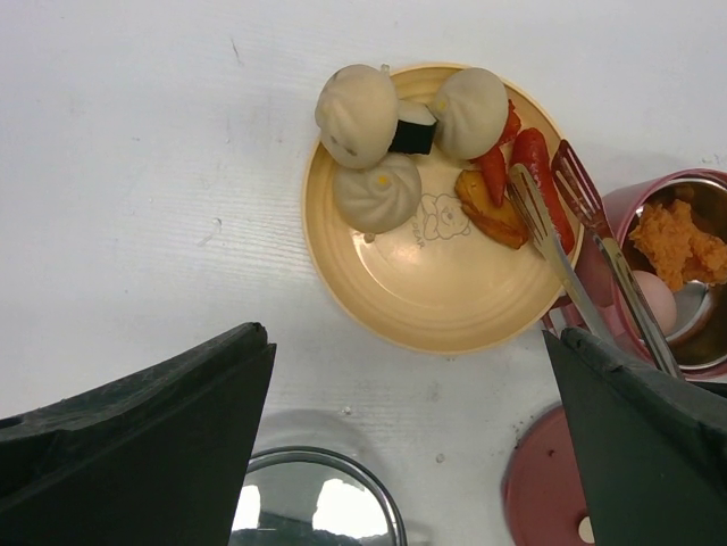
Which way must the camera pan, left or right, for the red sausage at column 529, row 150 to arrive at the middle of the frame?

right

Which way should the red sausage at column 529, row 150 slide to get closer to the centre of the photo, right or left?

left

